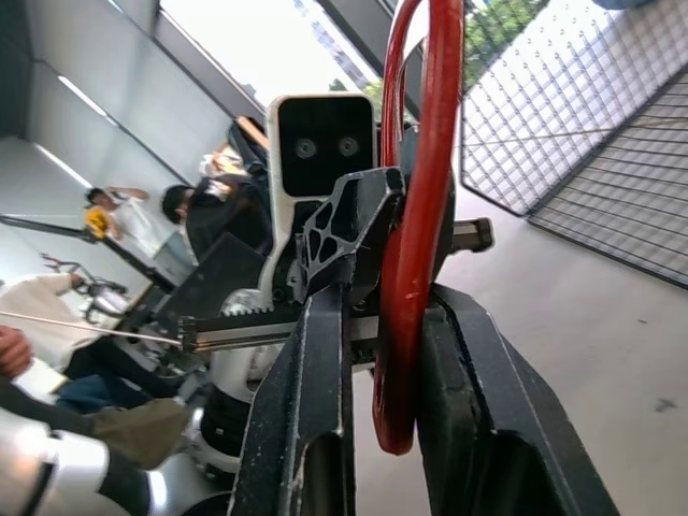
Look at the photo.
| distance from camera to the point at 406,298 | 7.6 cm. |
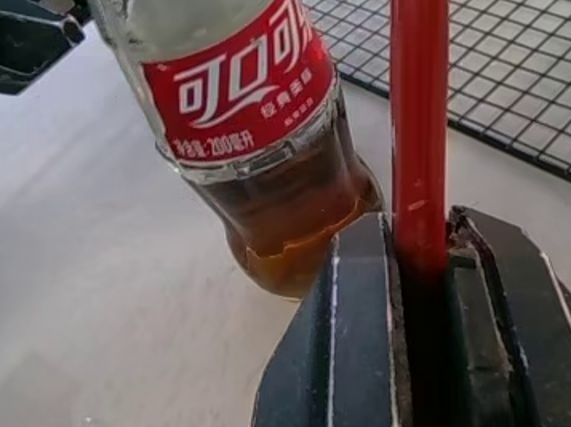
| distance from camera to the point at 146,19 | 14.3 cm. |
